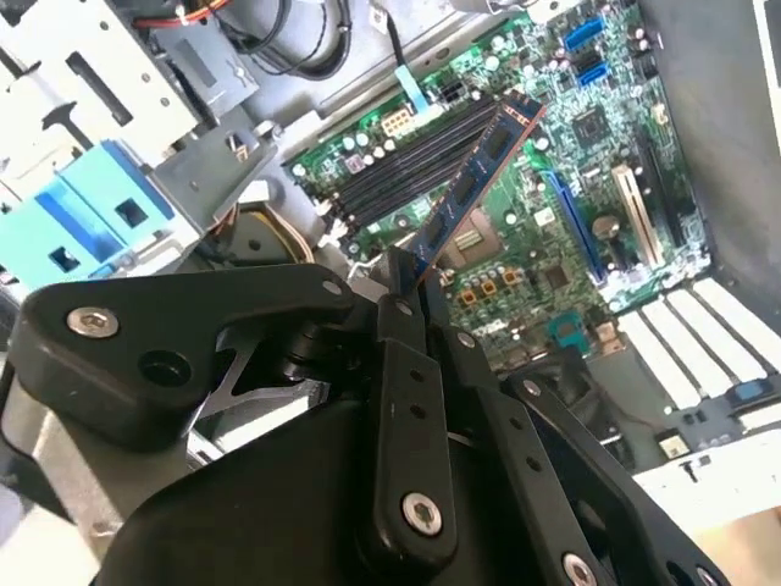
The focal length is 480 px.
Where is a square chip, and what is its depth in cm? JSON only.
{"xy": [592, 128], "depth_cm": 32.8}
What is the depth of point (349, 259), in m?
0.39
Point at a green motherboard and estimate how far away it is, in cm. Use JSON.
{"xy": [532, 283], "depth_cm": 39.2}
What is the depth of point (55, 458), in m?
0.07
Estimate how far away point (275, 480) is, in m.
0.07
